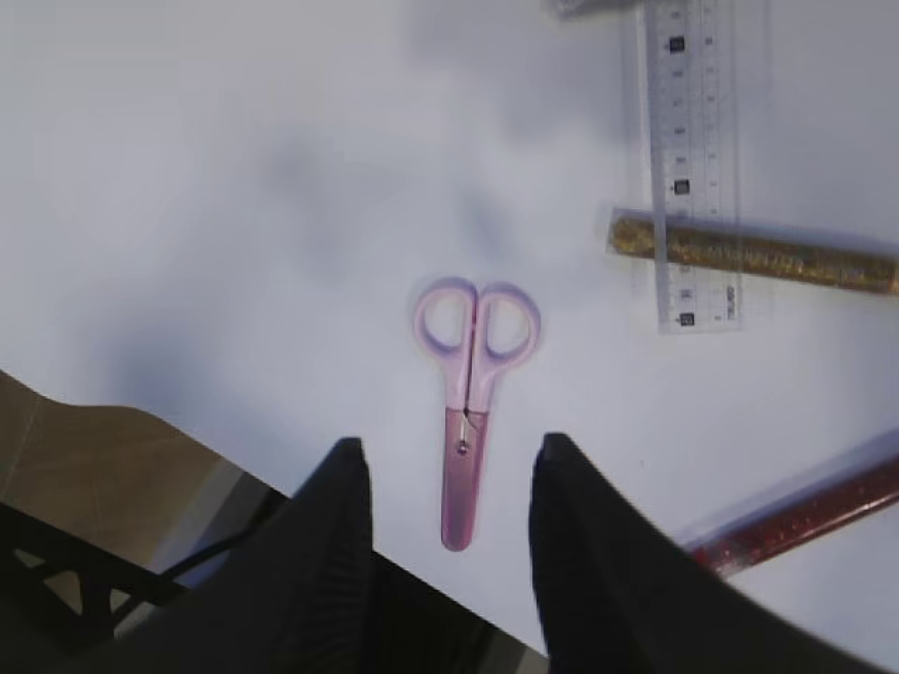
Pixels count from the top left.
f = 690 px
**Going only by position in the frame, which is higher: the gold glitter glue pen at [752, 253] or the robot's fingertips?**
the gold glitter glue pen at [752, 253]

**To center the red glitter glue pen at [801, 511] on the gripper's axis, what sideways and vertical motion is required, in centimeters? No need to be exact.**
14 right, 11 down

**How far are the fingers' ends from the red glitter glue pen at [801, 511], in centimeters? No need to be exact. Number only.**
21

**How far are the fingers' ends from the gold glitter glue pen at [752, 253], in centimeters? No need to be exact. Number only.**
18

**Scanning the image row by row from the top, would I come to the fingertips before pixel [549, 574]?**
yes

